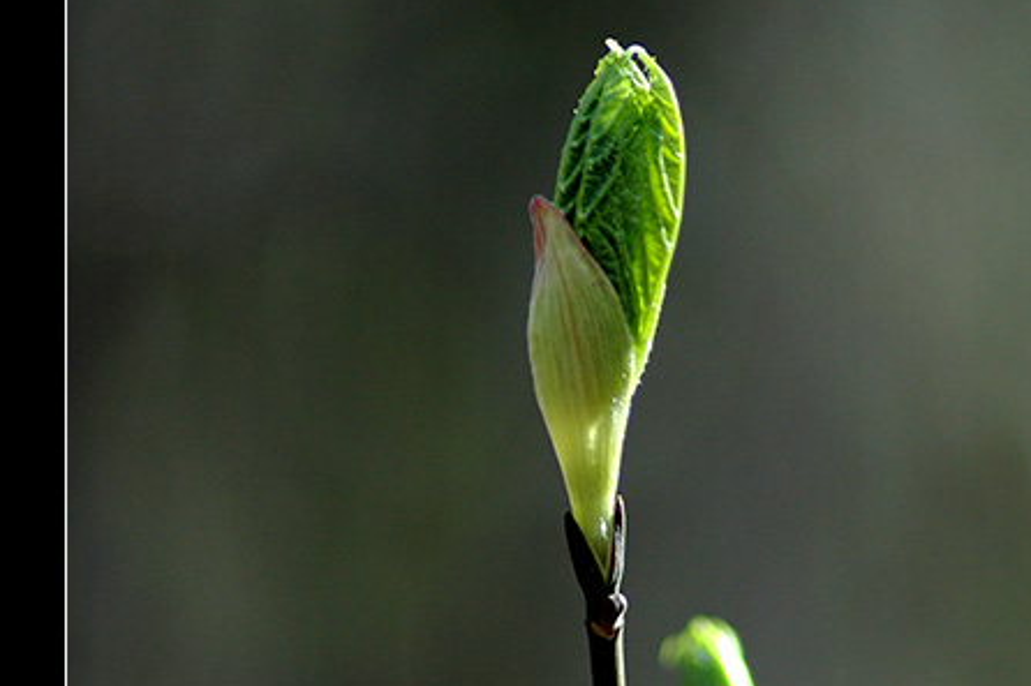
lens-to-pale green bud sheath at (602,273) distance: 5.6 in
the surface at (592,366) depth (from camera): 5.7 in
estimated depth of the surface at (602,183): 5.6 in
